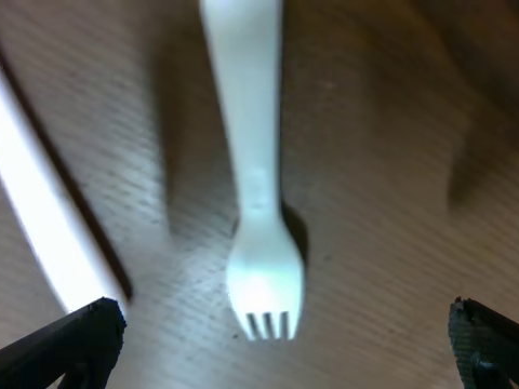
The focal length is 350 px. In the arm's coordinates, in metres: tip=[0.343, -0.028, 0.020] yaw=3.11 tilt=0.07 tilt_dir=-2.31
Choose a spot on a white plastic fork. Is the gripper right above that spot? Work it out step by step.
White plastic fork: pixel (258, 216)
Where the gripper would land: (277, 267)
Error right in the picture ~ -0.007 m
Error up in the picture ~ 0.017 m
Picture right, in the arm's axes = (cos(yaw), sin(yaw)) = (cos(3.11), sin(3.11)) = (-1.000, 0.032)
Picture up, in the arm's axes = (-sin(yaw), cos(yaw)) = (-0.032, -1.000)
Move = error right * picture right + error up * picture up = -0.007 * (-1.000, 0.032) + 0.017 * (-0.032, -1.000) = (0.006, -0.017) m
New position = tip + move = (0.343, -0.028) + (0.006, -0.017) = (0.349, -0.045) m
Length of the move = sqrt(0.006**2 + (-0.017)**2) = 0.018 m
Lined up (within 0.02 m)? 0.018 < 0.02, so yes
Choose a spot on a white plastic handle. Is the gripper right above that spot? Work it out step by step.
White plastic handle: pixel (11, 162)
Where the gripper would land: (277, 267)
Error right in the picture ~ -0.082 m
Error up in the picture ~ 0.035 m
Picture right, in the arm's axes = (cos(yaw), sin(yaw)) = (cos(3.11), sin(3.11)) = (-1.000, 0.032)
Picture up, in the arm's axes = (-sin(yaw), cos(yaw)) = (-0.032, -1.000)
Move = error right * picture right + error up * picture up = -0.082 * (-1.000, 0.032) + 0.035 * (-0.032, -1.000) = (0.081, -0.038) m
New position = tip + move = (0.343, -0.028) + (0.081, -0.038) = (0.424, -0.066) m
Length of the move = sqrt(0.081**2 + (-0.038)**2) = 0.089 m
Lined up (within 0.02 m)? 0.089 >= 0.02, so no
